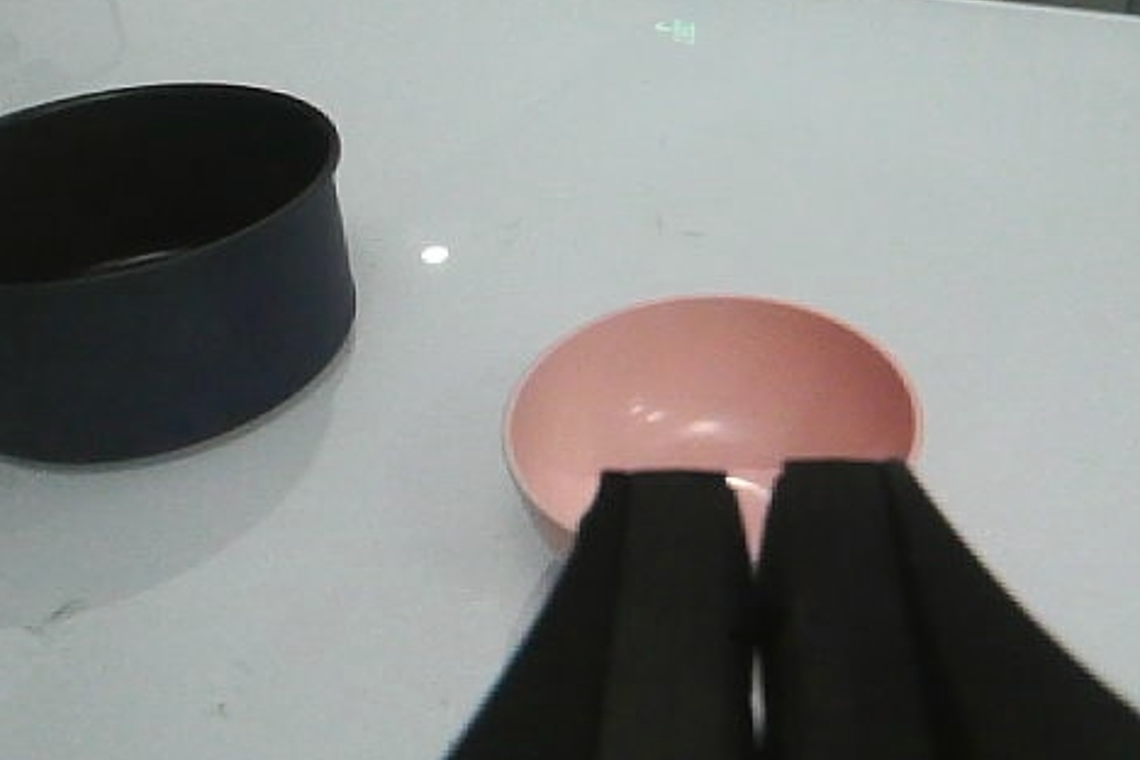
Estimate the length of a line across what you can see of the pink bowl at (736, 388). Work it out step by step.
Physical span ≈ 13.3 cm
Opposite edges: (507, 426), (919, 416)
Span in pixels = √((919 − 507)² + (426 − 416)²) = 412 px
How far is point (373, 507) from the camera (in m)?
0.430
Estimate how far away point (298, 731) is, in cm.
35.2
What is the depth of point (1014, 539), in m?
0.414
